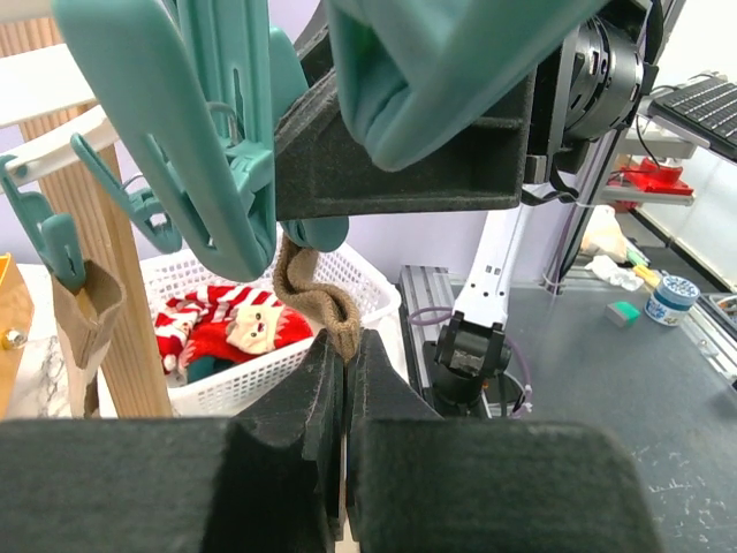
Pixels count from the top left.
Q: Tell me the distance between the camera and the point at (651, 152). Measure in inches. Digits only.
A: 30.2
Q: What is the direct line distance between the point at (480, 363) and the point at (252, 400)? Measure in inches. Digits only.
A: 11.8
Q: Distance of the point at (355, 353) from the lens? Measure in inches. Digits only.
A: 4.6
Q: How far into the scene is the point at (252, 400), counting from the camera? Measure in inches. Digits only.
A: 23.5
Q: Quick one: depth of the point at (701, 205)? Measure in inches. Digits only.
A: 102.0
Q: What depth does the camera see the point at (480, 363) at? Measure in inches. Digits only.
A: 21.3
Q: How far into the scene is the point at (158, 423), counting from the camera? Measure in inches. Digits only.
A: 1.4
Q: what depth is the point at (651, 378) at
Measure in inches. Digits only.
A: 27.9
